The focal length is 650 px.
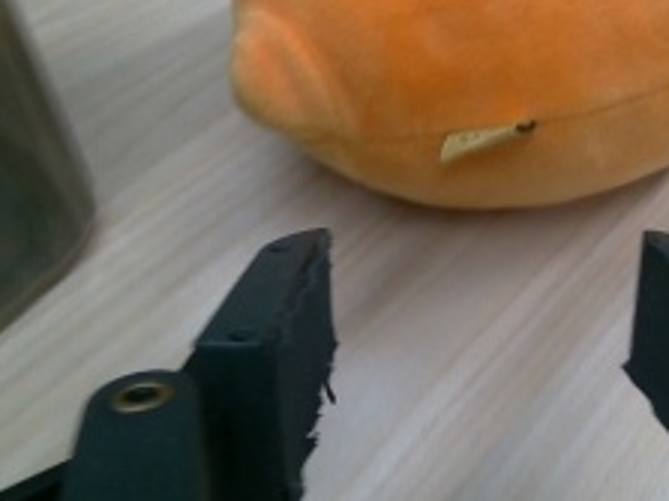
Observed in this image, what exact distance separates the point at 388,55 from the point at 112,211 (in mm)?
103

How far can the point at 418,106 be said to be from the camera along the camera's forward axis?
0.13 metres

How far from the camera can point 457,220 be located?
0.596 feet

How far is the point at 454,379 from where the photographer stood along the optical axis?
153mm

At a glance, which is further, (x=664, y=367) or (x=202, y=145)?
(x=202, y=145)

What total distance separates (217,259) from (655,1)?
0.405 feet

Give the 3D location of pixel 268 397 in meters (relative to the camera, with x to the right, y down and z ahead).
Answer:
(-0.007, 0.016, 0.074)

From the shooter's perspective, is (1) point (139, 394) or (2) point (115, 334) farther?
(2) point (115, 334)

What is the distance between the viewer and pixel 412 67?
12.8 cm

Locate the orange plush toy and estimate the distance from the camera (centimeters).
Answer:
[529,25], 12.2 centimeters

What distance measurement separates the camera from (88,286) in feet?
0.59

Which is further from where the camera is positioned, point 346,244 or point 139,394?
point 346,244

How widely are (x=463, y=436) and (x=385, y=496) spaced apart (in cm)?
2.2

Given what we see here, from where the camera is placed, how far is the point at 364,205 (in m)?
0.19

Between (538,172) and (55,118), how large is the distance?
0.380 feet

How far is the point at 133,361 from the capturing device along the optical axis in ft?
0.54

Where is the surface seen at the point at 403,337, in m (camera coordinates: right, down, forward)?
(0.018, 0.022, 0.161)

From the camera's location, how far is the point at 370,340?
16.2 cm
